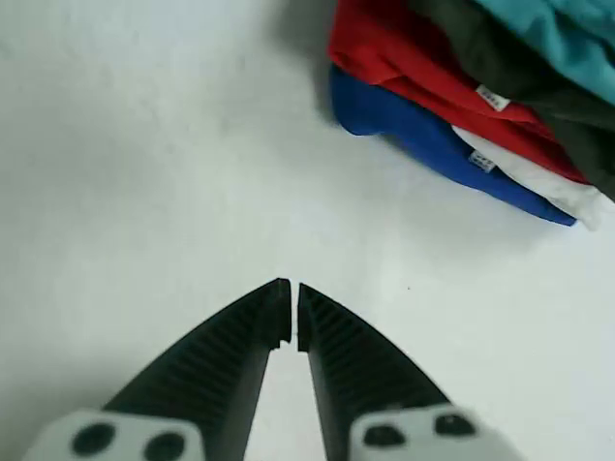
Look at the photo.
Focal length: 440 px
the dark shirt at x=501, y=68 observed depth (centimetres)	17.1
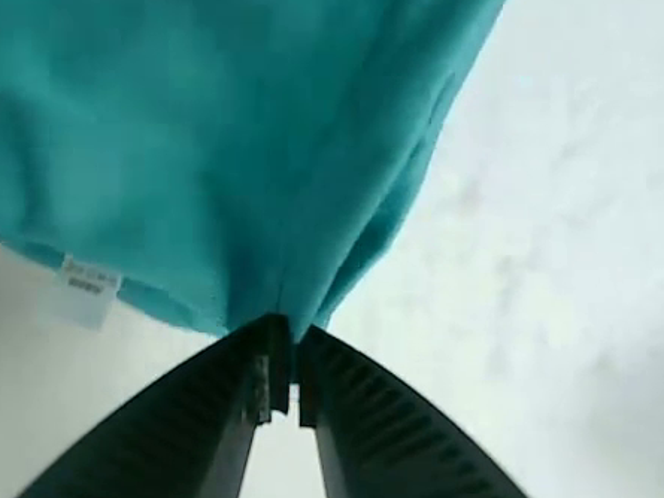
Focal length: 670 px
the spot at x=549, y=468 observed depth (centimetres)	20.9
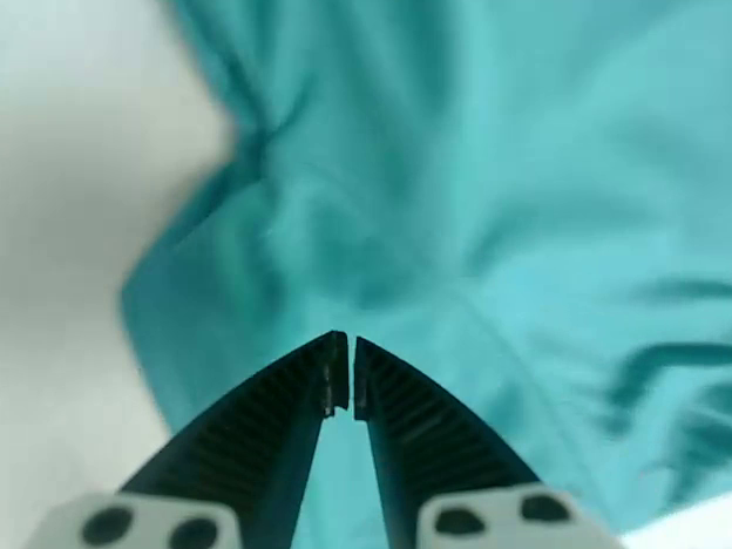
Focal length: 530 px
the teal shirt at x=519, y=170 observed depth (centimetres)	13.5
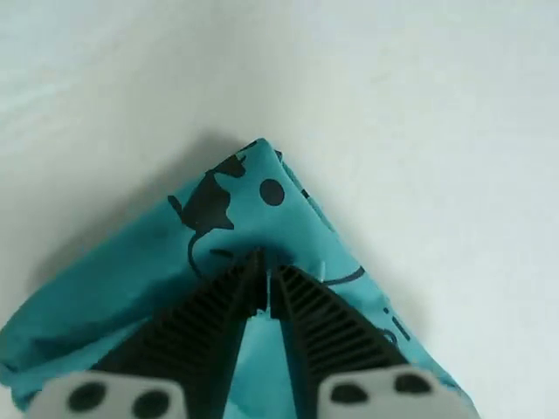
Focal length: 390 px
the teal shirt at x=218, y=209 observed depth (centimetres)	15.3
